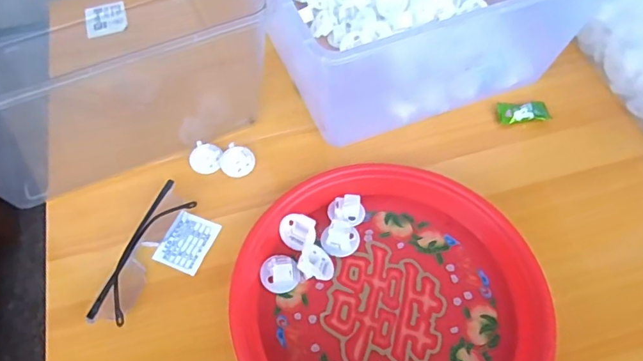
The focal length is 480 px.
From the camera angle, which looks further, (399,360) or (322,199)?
(322,199)

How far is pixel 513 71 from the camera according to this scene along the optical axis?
1.649 ft

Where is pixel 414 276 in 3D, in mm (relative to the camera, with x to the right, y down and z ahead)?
(77, 80, 399)

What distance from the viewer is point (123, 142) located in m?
0.473

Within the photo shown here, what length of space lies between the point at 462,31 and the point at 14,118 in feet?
1.544

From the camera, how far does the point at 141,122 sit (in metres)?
0.480

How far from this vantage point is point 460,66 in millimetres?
500

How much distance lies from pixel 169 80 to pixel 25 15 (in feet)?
1.102

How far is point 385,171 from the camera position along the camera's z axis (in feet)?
1.412

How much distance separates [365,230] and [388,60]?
0.190m

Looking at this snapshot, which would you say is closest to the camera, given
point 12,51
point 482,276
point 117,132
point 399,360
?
point 399,360

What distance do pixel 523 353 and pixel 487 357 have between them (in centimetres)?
2.5

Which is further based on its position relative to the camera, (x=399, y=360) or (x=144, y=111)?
(x=144, y=111)

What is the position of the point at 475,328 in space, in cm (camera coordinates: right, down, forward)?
(12.0, 11.7, 37.8)

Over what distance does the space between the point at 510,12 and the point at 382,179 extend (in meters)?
0.249

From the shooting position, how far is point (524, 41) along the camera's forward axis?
0.514 meters

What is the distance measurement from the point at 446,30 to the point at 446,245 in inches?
9.53

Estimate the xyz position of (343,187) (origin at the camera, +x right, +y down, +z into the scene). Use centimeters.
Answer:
(2.0, 0.7, 43.1)

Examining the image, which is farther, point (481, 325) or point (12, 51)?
point (12, 51)

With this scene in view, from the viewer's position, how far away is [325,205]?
42.8 cm

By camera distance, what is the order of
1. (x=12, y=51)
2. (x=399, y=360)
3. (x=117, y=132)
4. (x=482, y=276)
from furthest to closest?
(x=12, y=51) → (x=117, y=132) → (x=482, y=276) → (x=399, y=360)

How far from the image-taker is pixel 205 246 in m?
0.413

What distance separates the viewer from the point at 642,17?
1.603 feet
